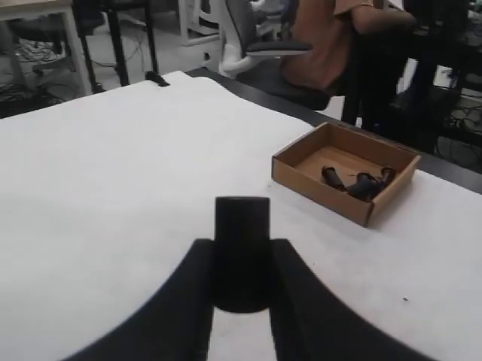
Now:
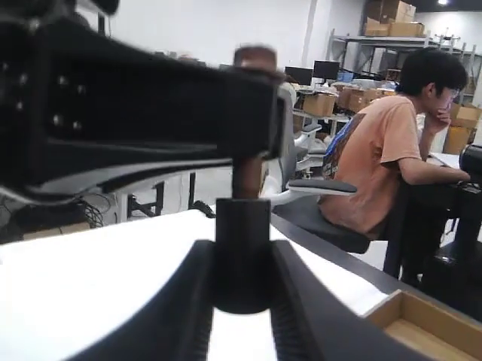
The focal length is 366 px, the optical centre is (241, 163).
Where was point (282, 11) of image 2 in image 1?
out of view
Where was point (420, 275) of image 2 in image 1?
[377, 124]
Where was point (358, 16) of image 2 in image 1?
out of view
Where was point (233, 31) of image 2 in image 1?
out of view
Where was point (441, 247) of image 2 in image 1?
[398, 94]
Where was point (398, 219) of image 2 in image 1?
[353, 72]
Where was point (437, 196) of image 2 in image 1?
[389, 43]
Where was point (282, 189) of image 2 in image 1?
[242, 56]
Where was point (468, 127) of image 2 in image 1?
out of view
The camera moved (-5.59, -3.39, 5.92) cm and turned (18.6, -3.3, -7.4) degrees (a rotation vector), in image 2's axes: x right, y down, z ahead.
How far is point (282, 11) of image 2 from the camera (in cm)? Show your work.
Same point in image 1: out of view, so can't triangulate
Depth by eye ≈ 509.0 cm
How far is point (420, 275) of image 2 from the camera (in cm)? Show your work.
Same point in image 1: (377, 124)
Lens distortion: small
Without the rotation = (377, 124) rotated by (-18.6, 3.3, 7.4) degrees = (402, 265)
Disparity in x = 402 − 420 = -18 px
Pixels from centre = 402 − 241 = 161 px
Depth = (focal length × move right − pixels from centre × move ahead) / disparity = (366 × (-5.59) − 161 × 5.92) / (-18) = (-2045.94 − 953.12) / (-18) = -2999.06 / (-18) = 166.6 cm
